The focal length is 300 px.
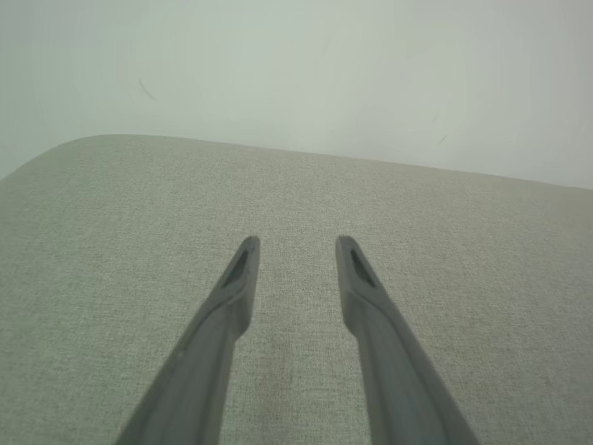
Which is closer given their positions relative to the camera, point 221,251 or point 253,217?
point 221,251

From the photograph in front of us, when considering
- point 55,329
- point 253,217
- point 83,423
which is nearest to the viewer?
point 83,423

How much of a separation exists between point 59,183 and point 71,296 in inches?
6.46

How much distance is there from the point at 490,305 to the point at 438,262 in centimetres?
4.8

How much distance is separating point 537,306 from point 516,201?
7.76 inches

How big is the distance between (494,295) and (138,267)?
0.274 metres

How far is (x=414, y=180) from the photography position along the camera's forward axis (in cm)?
38.7

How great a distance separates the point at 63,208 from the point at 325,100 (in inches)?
17.01

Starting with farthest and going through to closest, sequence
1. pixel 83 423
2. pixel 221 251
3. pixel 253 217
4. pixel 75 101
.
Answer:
pixel 75 101
pixel 253 217
pixel 221 251
pixel 83 423

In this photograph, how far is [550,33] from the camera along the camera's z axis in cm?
48.1

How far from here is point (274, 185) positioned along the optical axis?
1.076 ft

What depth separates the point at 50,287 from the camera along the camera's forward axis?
0.658 feet

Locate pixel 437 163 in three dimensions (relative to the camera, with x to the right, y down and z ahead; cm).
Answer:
(29.0, -12.2, 62.1)

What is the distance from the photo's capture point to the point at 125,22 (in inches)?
18.04

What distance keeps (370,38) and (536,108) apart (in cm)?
35.4

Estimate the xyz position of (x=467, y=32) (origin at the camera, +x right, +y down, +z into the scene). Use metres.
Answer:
(0.282, -0.313, 0.480)

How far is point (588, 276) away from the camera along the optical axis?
0.898 feet

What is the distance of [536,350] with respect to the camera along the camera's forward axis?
208 millimetres

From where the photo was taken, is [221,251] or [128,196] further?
[128,196]

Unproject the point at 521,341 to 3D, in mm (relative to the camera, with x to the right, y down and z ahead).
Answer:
(158, 84, 211)

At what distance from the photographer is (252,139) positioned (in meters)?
0.577

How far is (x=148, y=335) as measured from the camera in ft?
0.599
